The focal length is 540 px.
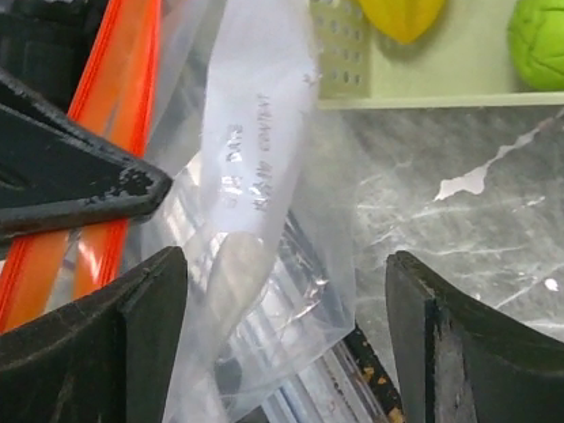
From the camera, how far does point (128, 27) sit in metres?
0.166

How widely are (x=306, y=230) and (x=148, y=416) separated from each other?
1.031 ft

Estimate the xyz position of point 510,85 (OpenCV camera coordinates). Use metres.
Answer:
(0.140, -0.078, 0.319)

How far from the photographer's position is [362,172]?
38.5cm

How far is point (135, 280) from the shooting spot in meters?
0.118

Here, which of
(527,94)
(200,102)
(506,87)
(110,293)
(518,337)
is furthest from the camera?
(506,87)

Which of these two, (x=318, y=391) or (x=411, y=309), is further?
(x=318, y=391)

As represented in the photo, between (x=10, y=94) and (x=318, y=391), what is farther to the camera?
(x=318, y=391)

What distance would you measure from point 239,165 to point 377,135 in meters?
0.223

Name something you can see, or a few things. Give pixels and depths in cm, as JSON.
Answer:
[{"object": "bag", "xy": [257, 184], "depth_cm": 17.3}]

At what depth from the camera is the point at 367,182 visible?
38.3cm

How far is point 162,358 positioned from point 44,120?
0.078 meters

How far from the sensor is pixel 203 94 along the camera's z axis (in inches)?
6.97

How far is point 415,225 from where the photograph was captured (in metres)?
0.367

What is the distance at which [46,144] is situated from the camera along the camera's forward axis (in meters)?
0.148

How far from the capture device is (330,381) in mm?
416

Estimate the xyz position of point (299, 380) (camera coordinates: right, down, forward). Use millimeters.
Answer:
(14, 135, 432)

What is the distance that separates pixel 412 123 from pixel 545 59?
0.366 feet
